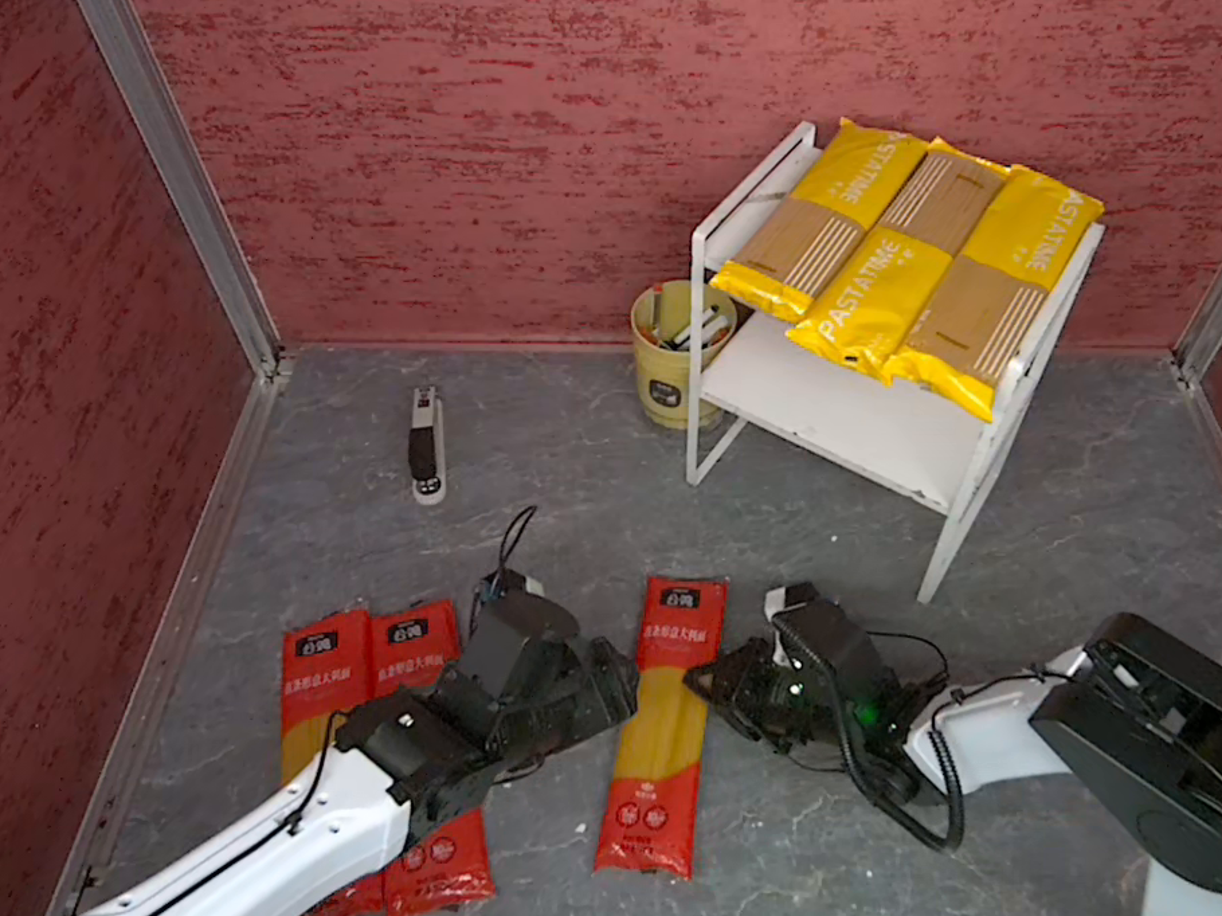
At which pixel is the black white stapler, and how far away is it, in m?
(427, 413), 1.113 m
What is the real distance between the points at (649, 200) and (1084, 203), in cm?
45.4
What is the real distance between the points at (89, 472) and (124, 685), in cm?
23.6
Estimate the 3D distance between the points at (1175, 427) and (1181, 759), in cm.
78.5
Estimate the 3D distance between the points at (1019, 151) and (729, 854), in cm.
76.8
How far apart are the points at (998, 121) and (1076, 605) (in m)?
0.509
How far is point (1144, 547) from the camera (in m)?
1.056
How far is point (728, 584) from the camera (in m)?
0.992
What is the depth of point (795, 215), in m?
0.849
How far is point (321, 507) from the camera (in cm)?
108.3
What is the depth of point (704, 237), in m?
0.830
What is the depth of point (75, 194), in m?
0.884
